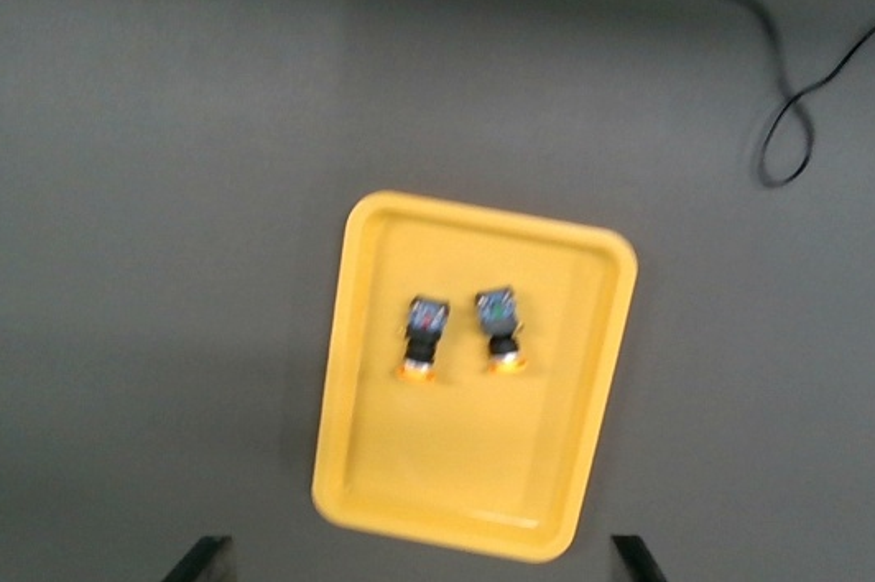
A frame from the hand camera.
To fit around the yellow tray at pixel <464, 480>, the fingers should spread 265 mm.
